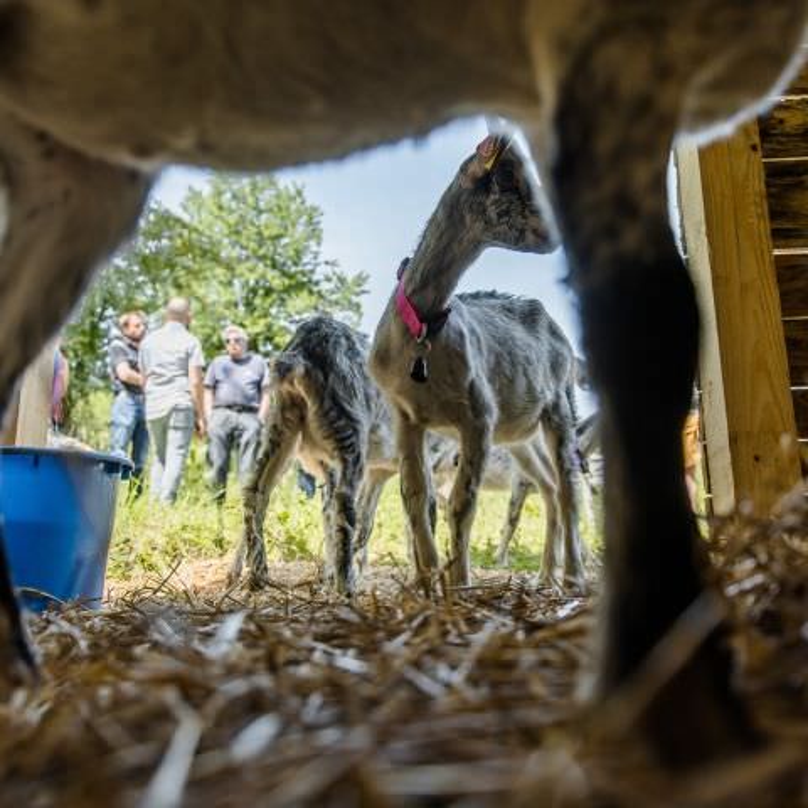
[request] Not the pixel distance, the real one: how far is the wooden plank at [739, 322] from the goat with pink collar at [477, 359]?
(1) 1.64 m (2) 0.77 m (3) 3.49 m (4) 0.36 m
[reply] 2
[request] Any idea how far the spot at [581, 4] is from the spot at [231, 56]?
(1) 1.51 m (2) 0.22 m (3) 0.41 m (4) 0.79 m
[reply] 3
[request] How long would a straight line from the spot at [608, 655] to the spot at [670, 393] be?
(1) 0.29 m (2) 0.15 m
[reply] 1
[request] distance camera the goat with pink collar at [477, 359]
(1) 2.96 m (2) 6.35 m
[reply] 1
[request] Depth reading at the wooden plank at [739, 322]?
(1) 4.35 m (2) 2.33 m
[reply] 2
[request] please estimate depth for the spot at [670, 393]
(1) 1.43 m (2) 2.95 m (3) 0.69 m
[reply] 1
